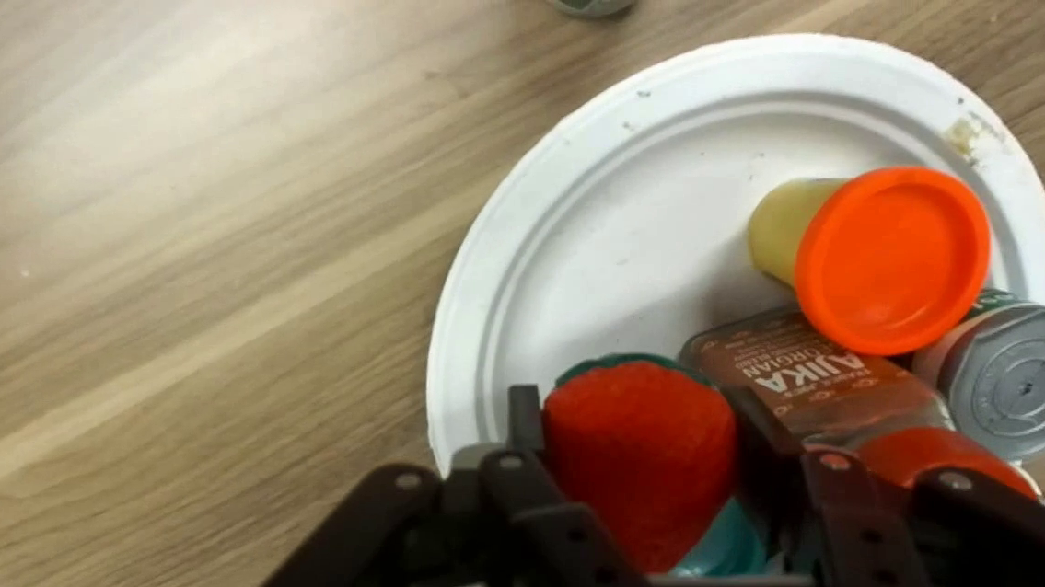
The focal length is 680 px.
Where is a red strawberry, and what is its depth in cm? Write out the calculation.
Position in the image: (640, 452)
Endpoints: (576, 375), (714, 518)
Span in the image = sqrt((714 - 576)^2 + (518 - 375)^2) = 199 px
Real span ≈ 4.4 cm
Depth = focal length * real span / span in the image = 680 * 4.4 / 199 = 15.0 cm
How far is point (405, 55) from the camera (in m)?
0.209
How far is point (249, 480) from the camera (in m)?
0.251
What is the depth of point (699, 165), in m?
0.222
